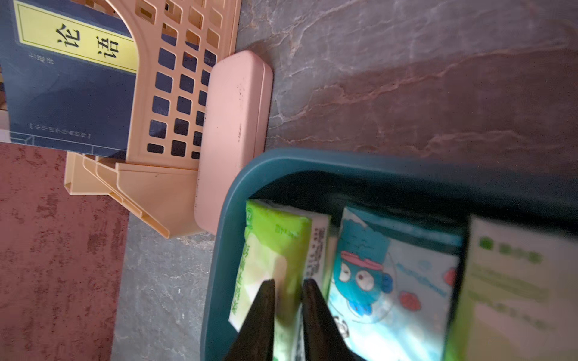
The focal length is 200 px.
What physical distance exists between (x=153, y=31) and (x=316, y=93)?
0.151 meters

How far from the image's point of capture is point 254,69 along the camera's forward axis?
0.178 metres

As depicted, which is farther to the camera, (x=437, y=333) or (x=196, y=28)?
(x=196, y=28)

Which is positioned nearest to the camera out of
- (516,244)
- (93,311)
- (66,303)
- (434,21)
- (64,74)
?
(516,244)

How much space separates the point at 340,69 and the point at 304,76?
3.3cm

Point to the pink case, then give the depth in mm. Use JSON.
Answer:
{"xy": [231, 131], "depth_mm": 185}

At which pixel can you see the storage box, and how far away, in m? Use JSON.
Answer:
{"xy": [237, 187], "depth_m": 0.121}

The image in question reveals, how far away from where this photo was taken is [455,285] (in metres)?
0.085

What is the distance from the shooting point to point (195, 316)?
25.1cm

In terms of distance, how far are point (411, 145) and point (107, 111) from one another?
0.279m

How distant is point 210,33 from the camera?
0.218 meters

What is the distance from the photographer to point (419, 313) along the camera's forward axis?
0.294 feet

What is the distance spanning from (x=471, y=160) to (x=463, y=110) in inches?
1.02

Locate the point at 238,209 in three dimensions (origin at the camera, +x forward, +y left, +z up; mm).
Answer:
(127, 29, -19)

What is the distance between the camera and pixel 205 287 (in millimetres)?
242

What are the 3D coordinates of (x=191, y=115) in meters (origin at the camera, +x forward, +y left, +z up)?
(0.210, 0.098, 0.060)

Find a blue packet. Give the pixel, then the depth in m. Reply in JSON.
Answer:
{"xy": [390, 269], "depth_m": 0.096}

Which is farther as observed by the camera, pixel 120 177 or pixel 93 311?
pixel 93 311

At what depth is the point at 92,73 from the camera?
200 mm

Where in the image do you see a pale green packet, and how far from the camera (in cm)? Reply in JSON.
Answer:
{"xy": [513, 281], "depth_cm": 7.3}

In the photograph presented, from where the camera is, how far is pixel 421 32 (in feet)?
0.410
